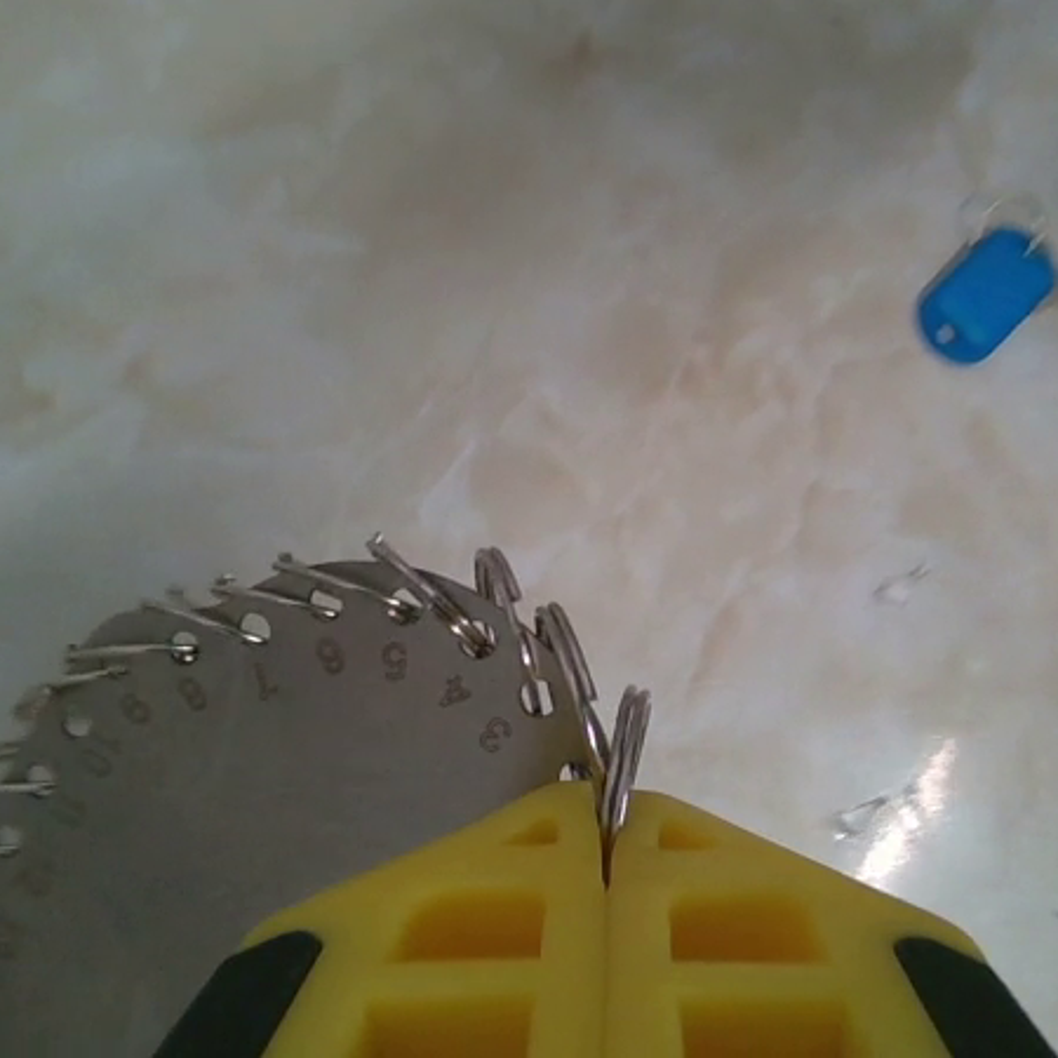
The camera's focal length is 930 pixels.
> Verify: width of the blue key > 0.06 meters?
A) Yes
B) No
B) No
